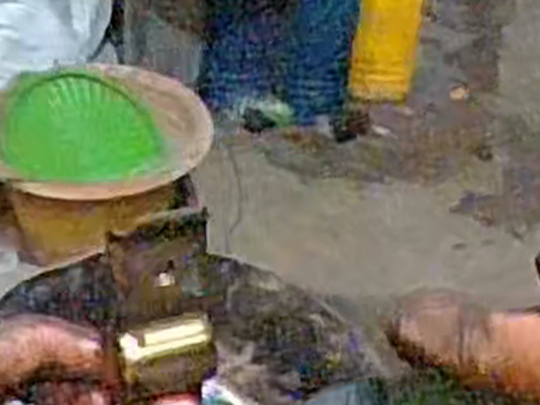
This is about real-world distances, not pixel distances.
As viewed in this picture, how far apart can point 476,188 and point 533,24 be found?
0.490 meters

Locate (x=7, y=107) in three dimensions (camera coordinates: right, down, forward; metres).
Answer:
(-0.284, -0.103, 1.152)

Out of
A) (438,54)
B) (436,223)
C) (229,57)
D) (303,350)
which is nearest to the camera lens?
(303,350)

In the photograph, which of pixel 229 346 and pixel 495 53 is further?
pixel 495 53

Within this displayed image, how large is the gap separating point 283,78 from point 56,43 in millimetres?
318

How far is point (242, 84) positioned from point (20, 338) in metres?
1.158

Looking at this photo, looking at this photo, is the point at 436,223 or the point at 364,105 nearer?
the point at 436,223

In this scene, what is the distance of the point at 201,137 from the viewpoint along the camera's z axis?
118.5 cm

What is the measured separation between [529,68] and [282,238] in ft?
1.847

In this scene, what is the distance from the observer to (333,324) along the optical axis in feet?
1.564

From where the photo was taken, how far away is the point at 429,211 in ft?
4.333

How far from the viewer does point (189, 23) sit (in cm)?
140.6

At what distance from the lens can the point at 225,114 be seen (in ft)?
4.807

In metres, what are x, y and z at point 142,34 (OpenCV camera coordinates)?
(-0.167, -0.220, 1.404)

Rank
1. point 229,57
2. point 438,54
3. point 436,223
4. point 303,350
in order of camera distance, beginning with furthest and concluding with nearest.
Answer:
point 438,54 → point 229,57 → point 436,223 → point 303,350

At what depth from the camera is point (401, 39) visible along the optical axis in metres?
1.502

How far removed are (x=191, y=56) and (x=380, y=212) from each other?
0.329 metres

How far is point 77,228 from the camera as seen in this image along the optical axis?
113.0cm

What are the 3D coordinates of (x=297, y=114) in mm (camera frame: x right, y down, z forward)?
(38, -120, 1474)

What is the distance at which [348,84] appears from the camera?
1.507 meters

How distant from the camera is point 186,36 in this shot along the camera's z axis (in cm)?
141.2

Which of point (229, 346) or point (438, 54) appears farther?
point (438, 54)

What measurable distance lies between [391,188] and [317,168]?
0.316 feet
